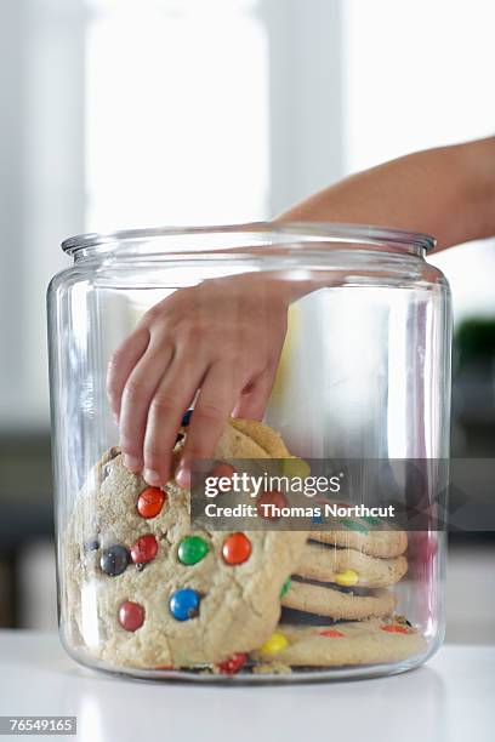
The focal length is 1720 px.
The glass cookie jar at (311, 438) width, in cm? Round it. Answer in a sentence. The physical width of the glass cookie jar at (311, 438) comes out to 18 cm.
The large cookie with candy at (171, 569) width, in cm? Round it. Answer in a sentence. The physical width of the large cookie with candy at (171, 569) comes out to 11 cm.
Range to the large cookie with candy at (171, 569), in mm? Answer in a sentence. The z-distance from the camera to the large cookie with candy at (171, 569) is 764 mm.
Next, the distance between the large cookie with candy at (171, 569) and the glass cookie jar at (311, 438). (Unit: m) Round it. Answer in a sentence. A straight line from the large cookie with candy at (171, 569) to the glass cookie jar at (311, 438) would be 0.09 m long.
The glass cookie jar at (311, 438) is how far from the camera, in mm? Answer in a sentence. The camera sees the glass cookie jar at (311, 438) at a depth of 773 mm.
